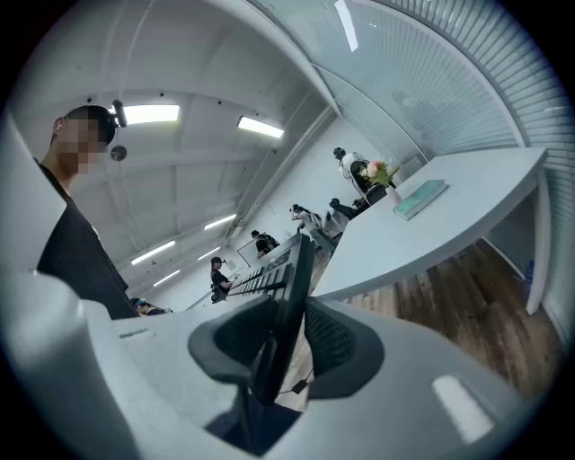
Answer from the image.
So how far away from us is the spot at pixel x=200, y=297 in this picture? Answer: It's about 5.05 meters away.
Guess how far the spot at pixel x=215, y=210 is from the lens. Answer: The depth is 4.85 meters.
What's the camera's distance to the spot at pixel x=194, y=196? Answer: I'd estimate 3.50 meters.
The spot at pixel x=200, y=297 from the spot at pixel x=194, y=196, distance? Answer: approx 4.41 meters
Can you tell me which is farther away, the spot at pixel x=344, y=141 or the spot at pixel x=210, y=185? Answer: It would be the spot at pixel x=210, y=185.
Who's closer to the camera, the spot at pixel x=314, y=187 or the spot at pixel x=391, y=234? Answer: The spot at pixel x=391, y=234 is closest.
